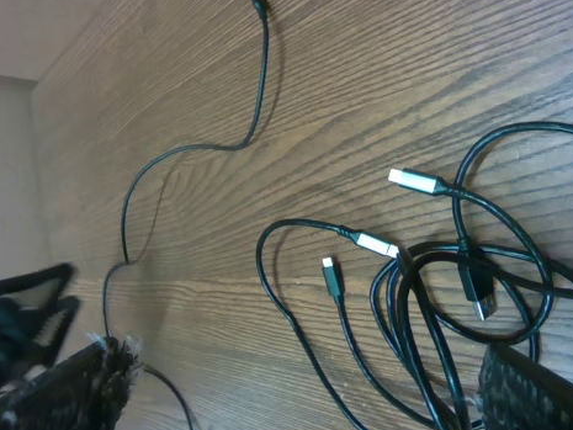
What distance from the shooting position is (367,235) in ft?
0.865

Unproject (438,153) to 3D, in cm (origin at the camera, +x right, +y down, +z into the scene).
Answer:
(9.4, -3.8, 24.1)

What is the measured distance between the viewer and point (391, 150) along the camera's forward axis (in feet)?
0.865

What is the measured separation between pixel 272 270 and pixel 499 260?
0.630 feet

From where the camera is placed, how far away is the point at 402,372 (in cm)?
27.1

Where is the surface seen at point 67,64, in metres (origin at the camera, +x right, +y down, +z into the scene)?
(-0.353, -0.243, 0.665)

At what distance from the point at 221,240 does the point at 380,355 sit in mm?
196

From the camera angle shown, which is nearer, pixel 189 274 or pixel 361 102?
pixel 361 102

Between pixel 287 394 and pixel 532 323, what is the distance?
22.6cm

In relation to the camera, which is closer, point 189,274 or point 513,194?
point 513,194

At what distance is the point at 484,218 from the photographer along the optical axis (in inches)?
8.83

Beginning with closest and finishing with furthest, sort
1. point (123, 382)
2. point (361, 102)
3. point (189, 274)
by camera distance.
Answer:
point (123, 382), point (361, 102), point (189, 274)

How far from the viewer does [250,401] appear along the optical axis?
0.396m

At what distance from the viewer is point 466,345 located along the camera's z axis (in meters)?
0.238

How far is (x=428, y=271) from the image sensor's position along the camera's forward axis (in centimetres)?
25.2

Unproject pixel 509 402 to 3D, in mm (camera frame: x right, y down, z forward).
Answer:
(46, 39, 80)

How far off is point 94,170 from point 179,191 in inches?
9.64

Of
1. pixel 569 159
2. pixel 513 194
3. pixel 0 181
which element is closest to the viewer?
pixel 569 159

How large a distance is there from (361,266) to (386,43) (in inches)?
6.06

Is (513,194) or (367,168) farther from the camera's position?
(367,168)

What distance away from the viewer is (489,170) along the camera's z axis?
220mm

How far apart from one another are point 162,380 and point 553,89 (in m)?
0.523

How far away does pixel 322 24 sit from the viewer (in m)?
0.296
